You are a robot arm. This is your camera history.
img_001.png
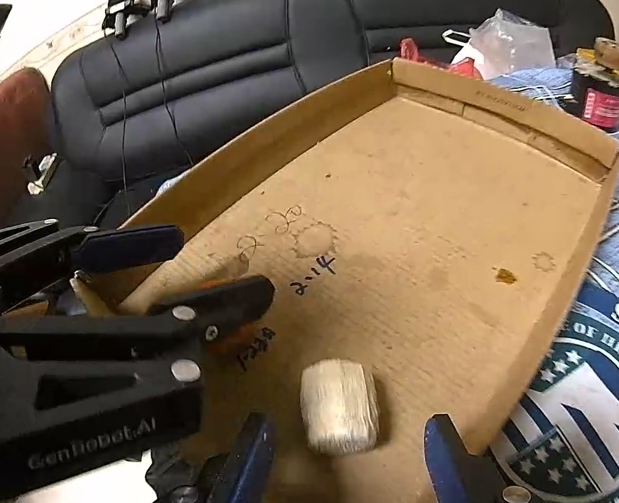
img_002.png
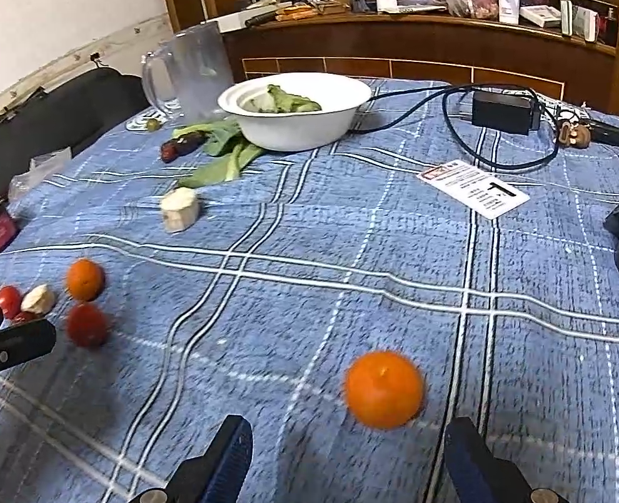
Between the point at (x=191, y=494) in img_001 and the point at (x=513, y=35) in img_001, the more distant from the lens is the point at (x=513, y=35) in img_001.
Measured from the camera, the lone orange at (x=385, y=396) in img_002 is 14 cm away.
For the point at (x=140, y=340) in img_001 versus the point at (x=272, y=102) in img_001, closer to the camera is the point at (x=140, y=340) in img_001.
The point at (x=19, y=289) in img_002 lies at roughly 31 cm from the camera.
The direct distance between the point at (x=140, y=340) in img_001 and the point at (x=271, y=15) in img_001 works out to 106 cm.
